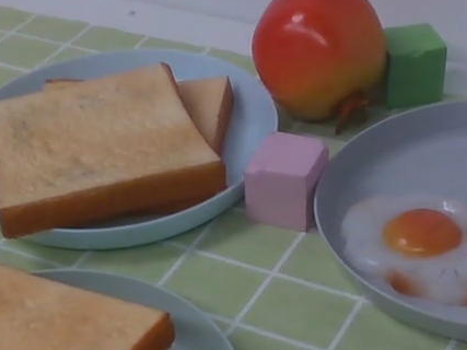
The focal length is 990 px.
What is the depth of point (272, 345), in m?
0.454
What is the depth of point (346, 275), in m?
0.481
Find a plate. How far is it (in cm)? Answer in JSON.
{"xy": [447, 150], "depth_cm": 55.0}
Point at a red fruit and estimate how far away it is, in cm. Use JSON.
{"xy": [316, 41], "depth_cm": 53.7}
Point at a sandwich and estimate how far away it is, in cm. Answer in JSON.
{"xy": [102, 155], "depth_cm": 51.8}
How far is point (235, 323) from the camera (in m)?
0.468
